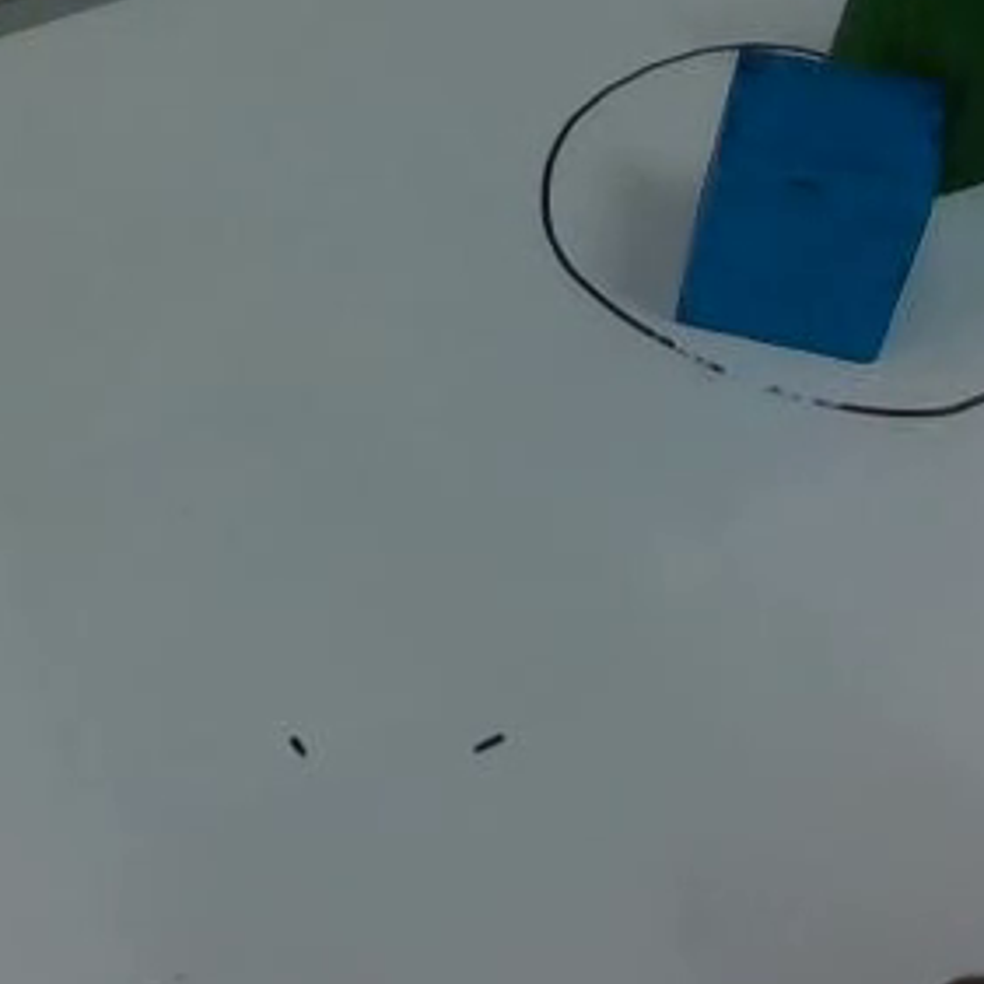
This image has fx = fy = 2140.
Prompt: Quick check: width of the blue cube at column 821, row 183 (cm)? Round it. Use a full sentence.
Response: To fit around the blue cube at column 821, row 183, the fingers should spread 5 centimeters.

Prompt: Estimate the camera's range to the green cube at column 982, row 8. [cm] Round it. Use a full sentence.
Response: The distance between the lens and the green cube at column 982, row 8 is 53 centimeters.

